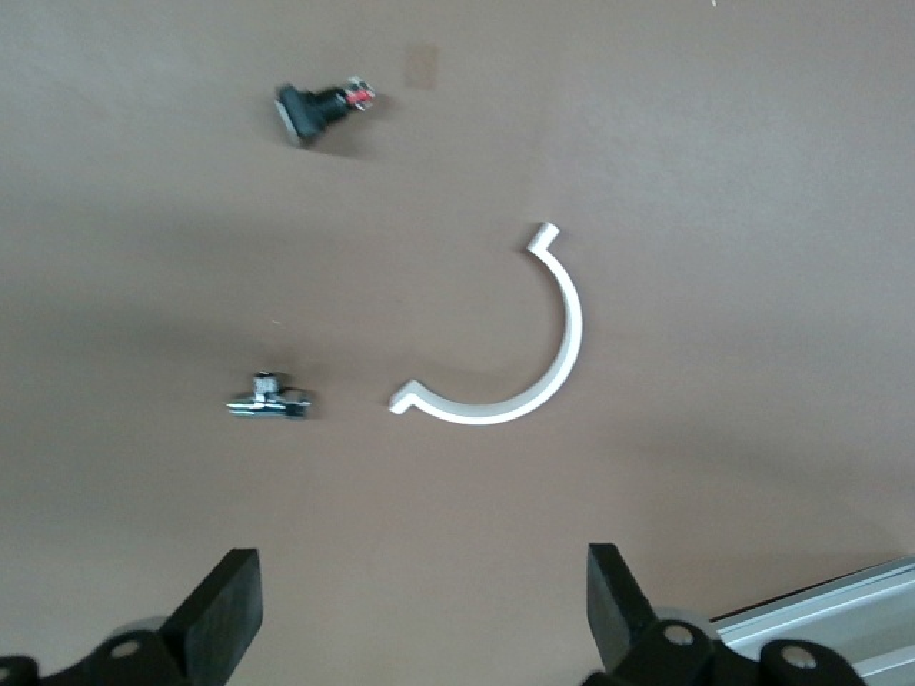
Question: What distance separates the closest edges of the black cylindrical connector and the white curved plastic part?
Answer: 15 cm

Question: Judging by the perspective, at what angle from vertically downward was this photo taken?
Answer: 16°

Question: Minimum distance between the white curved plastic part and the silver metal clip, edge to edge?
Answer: 7 cm

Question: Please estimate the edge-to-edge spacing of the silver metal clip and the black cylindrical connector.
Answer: 18 cm

